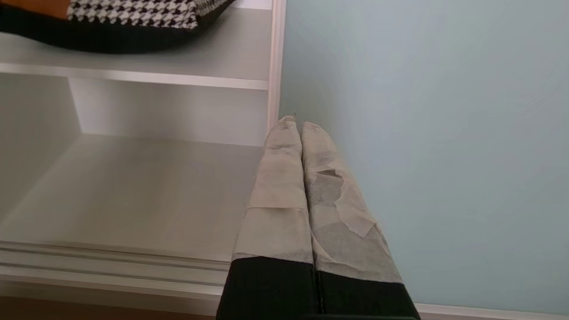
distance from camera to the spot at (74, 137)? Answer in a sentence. Relative to the camera, the spot at (74, 137) sits at a depth of 1150 mm.
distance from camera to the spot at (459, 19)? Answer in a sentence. Relative to the camera, the spot at (459, 19) sits at a depth of 480 mm.
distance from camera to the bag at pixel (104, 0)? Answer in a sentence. Relative to the camera, the bag at pixel (104, 0) sits at a depth of 602 mm.
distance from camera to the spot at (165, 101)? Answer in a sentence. Relative to the camera, the spot at (165, 101) sits at a depth of 1137 mm.
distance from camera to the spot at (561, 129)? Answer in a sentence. Relative to the camera, the spot at (561, 129) sits at a depth of 574 mm.
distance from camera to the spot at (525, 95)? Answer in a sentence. Relative to the camera, the spot at (525, 95) sits at a depth of 541 mm.
